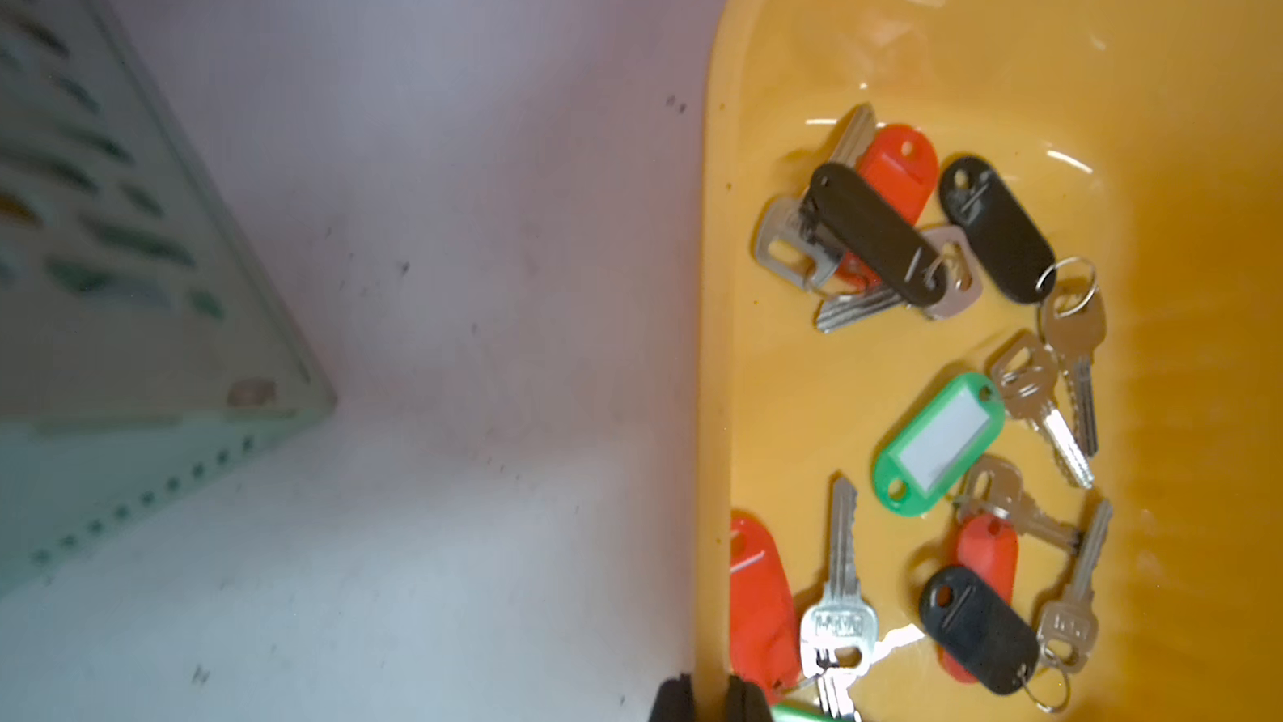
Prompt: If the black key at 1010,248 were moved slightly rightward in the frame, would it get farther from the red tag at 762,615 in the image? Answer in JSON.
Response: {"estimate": "yes"}

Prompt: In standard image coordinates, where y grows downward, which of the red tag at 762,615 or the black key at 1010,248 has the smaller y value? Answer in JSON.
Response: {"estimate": "the black key"}

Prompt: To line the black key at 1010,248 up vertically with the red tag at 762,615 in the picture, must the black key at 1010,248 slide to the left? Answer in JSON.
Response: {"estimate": "yes"}

